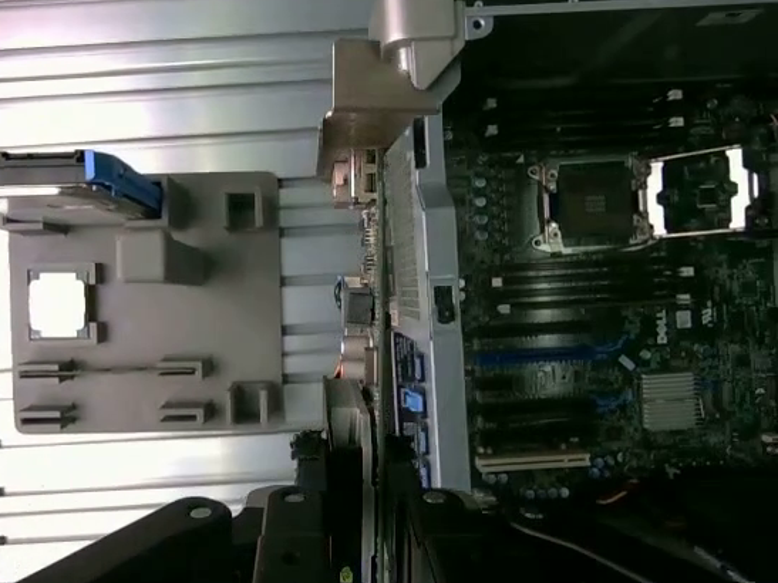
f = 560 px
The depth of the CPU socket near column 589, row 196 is 44 centimeters.
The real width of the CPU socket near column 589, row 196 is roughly 8 centimeters.
